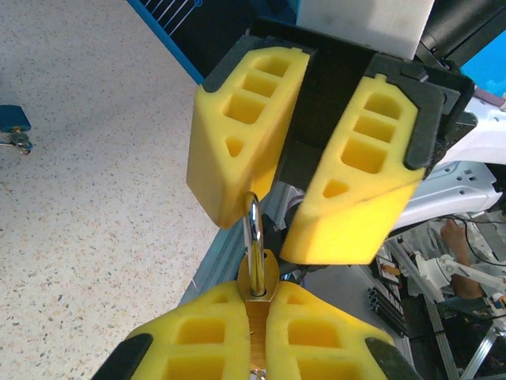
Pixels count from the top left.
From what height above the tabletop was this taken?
Around 28.4cm
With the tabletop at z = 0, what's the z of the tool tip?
Around 22.3cm
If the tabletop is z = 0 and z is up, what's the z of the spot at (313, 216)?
Around 25.8cm
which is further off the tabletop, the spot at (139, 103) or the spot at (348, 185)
The spot at (348, 185)
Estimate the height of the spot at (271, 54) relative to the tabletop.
Around 26.1cm
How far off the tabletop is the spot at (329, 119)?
Around 25.9cm
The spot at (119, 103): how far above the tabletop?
Around 0.0cm
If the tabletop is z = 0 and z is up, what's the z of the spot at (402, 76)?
Around 29.0cm
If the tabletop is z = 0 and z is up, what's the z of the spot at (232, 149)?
Around 24.7cm
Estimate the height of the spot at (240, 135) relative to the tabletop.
Around 25.0cm
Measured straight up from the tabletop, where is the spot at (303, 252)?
Around 25.0cm
